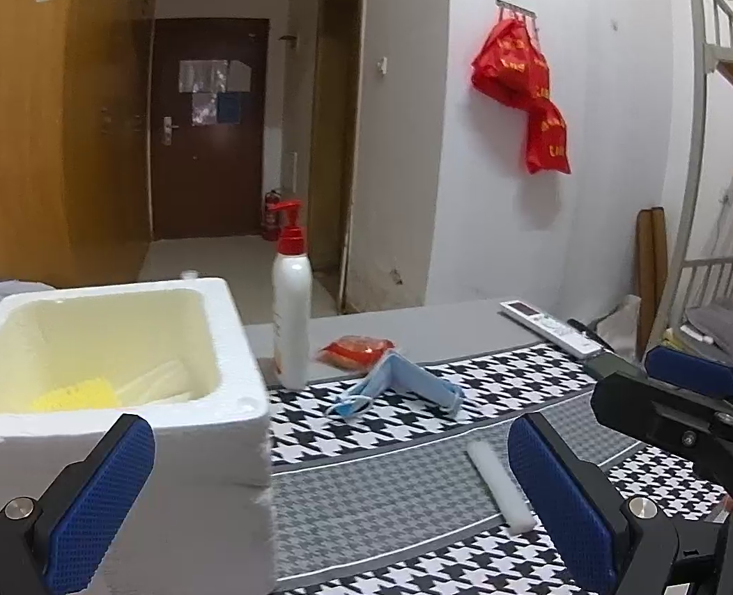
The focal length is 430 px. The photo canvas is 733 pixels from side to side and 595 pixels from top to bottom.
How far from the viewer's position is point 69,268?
1.187 metres

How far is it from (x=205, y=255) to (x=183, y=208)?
2.158 feet

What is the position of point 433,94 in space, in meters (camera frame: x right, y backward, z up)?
(0.253, -1.427, 0.733)

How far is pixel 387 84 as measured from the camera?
1739mm

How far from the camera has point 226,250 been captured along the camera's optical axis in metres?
3.465

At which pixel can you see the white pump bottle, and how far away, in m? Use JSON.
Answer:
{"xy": [290, 323], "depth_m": 0.427}

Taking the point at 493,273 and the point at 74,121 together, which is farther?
the point at 493,273

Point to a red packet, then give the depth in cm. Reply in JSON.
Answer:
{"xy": [355, 348], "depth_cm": 51.4}

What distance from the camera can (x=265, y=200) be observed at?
150.11 inches

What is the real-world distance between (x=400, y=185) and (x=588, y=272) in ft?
3.496

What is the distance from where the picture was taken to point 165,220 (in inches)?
140.26

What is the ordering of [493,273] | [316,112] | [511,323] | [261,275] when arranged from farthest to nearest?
[261,275], [316,112], [493,273], [511,323]

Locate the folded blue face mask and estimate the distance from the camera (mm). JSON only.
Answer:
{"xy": [397, 382], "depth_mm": 473}

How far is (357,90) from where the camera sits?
80.33 inches

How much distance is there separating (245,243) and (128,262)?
140.4 centimetres

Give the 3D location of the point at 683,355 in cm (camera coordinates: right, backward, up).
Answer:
(17.2, -18.4, -3.2)

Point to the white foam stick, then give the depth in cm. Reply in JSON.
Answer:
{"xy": [495, 486], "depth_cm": 33.0}

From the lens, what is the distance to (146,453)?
98 mm

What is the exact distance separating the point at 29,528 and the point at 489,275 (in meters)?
1.753

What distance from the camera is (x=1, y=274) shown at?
1081mm

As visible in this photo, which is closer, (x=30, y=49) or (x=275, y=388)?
(x=275, y=388)

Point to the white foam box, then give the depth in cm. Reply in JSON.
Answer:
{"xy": [160, 504], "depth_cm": 16.4}
